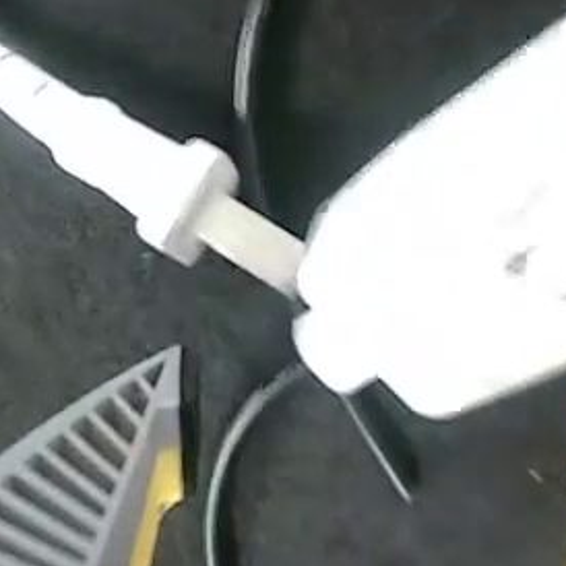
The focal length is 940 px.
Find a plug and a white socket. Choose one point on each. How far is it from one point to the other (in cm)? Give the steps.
Plug: at (149, 164), depth: about 12.0 cm
White socket: at (552, 236), depth: about 10.0 cm
Gap in the image plane: about 4.6 cm
Depth gap = 12.0 - 10.0 = 2.0 cm
Total distance = sqrt(gap in the image plane^2 + depth gap^2) = sqrt(4.6^2 + 2.0^2) = 5.0 cm
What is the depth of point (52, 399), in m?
0.150
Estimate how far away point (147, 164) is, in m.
0.120
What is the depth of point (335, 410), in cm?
14.0
